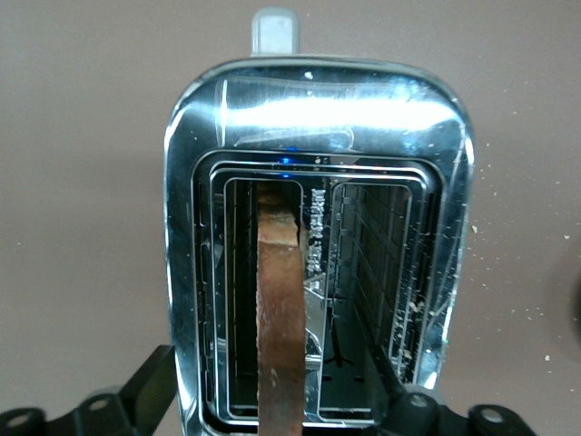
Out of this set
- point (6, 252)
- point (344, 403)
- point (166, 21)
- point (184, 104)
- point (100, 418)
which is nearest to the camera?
point (100, 418)

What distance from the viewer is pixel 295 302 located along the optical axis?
0.442 feet

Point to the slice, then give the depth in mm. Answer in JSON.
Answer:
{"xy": [280, 300], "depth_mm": 134}

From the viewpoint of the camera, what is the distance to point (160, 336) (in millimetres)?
391

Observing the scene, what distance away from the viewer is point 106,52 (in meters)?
0.313

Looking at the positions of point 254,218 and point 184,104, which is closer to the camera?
point 184,104

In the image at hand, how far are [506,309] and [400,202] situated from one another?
293 mm

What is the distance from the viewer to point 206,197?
16.6 centimetres

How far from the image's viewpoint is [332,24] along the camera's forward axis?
1.013 ft

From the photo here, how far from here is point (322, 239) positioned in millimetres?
172

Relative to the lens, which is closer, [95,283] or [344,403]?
[344,403]

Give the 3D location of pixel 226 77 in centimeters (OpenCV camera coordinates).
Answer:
(-2.9, -6.3, 15.2)

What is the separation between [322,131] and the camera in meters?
0.156

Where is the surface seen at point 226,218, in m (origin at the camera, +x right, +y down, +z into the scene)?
(-0.033, -0.002, 0.171)

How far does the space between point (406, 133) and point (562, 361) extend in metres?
0.407

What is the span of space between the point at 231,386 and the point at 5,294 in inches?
13.02

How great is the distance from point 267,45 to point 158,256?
0.827ft

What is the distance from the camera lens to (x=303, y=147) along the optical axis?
0.516 ft
